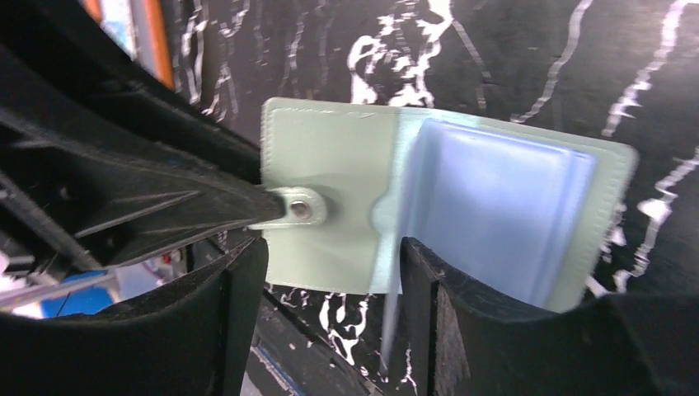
Input: How far does the spot at (556, 218) lie from the point of view of this shot?
Output: Approximately 14.2 cm
Input: I want to know how far the spot at (173, 143) is from the camera.
Output: Approximately 15.2 cm
Input: The spot at (320, 215) from the spot at (423, 112), distance?
Output: Approximately 6.8 cm
